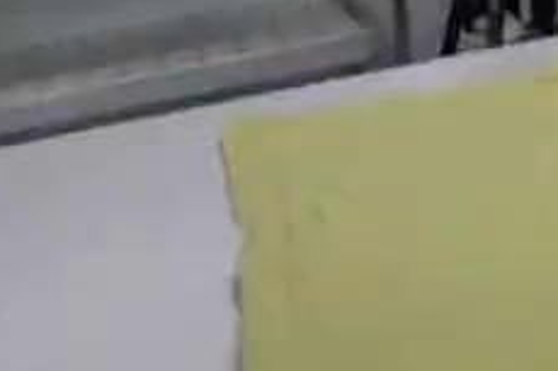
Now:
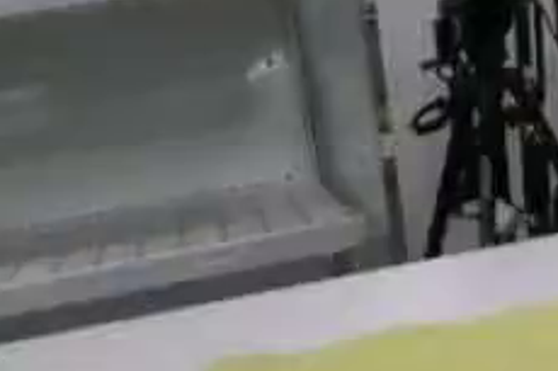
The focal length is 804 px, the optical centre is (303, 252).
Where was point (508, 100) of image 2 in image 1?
out of view
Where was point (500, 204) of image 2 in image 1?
[508, 19]
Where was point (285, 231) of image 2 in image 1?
[297, 45]
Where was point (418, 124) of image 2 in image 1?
out of view
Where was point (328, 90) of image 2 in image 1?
out of view
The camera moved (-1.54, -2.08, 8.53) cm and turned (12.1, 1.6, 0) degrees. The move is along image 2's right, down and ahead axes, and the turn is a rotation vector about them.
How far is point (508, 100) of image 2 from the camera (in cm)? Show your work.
Same point in image 1: out of view, so can't triangulate
Depth by eye: about 112.8 cm
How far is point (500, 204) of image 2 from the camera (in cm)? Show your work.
Same point in image 1: (508, 19)
Lens distortion: small
Corrected for the turn = (508, 19) rotated by (-12.1, -1.6, 0) degrees = (477, 196)
Parallax in x = 477 - 500 = -23 px
Pixels from centre = 477 - 303 = 174 px
Depth = (focal length * move right - pixels from centre * move ahead) / parallax = (804 * (-1.54) - 174 * 8.53) / (-23) = (-1238.16 - 1484.22) / (-23) = -2722.38 / (-23) = 118.4 cm
